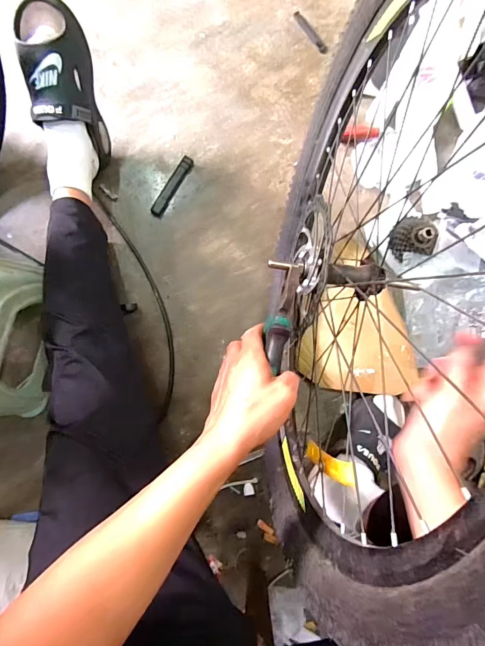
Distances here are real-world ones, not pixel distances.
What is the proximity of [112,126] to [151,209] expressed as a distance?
19.4 centimetres

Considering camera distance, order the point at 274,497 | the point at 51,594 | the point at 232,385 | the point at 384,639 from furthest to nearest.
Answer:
the point at 274,497 → the point at 232,385 → the point at 51,594 → the point at 384,639

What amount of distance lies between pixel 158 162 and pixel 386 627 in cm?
79.5

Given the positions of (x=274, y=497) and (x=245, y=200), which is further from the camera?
(x=245, y=200)

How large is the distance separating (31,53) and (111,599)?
73.4 centimetres

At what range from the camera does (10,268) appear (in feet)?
1.865

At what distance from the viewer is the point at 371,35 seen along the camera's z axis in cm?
41.6

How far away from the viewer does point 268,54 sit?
31.51 inches

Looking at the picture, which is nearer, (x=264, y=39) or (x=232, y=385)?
(x=232, y=385)

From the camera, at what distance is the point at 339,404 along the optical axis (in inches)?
28.02

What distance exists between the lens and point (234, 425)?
1.107 feet

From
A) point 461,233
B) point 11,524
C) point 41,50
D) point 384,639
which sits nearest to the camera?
point 384,639

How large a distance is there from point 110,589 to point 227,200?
67.7cm

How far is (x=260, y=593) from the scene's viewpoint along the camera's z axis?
24.74 inches

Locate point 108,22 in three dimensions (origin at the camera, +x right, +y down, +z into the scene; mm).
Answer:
(-288, -647, 793)

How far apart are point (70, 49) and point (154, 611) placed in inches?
30.81

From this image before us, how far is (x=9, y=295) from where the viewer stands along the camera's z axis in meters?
0.553

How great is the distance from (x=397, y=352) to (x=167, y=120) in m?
0.660

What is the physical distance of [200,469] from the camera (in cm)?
31.8

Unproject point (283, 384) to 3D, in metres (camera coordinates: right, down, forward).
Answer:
(0.040, 0.059, 0.358)

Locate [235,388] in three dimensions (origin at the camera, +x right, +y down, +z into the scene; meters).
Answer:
(-0.007, 0.064, 0.358)

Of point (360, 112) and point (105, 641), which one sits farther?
point (360, 112)

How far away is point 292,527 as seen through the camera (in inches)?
16.64
